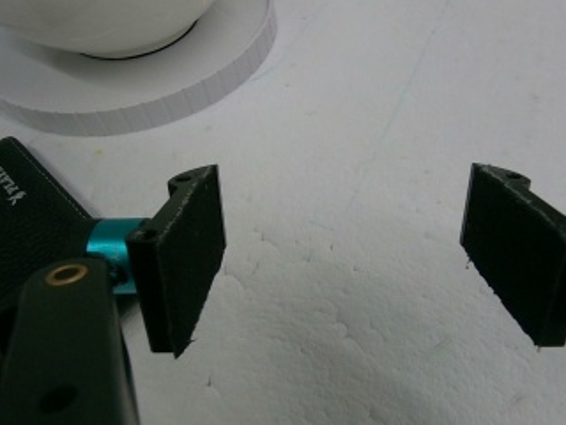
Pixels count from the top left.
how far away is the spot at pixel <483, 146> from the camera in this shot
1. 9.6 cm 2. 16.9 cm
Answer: 2.
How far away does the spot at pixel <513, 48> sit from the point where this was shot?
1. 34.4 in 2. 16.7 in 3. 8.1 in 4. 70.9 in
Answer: 3.
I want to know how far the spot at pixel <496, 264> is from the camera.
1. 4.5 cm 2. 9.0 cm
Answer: 2.
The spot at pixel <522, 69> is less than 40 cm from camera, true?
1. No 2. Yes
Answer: 2.
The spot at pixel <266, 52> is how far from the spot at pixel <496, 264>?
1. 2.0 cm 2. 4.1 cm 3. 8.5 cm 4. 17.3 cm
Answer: 4.
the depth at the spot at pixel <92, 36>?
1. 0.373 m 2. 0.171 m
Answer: 2.
